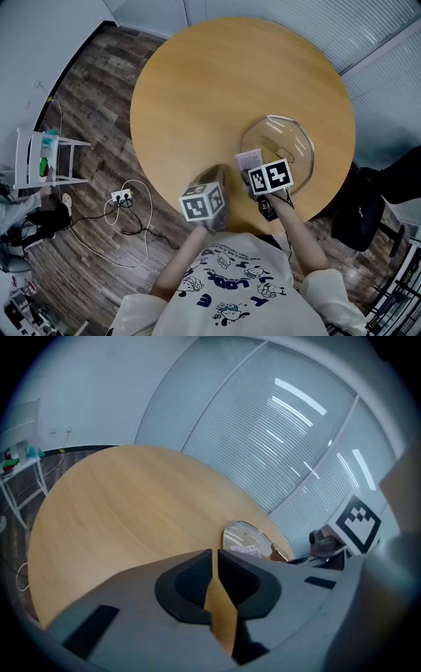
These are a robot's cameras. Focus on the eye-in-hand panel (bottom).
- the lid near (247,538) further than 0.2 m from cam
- yes
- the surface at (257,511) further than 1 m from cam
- no
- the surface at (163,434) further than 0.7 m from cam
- yes
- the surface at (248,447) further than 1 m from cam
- no
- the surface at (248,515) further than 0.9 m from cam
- no
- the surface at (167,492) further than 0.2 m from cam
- yes
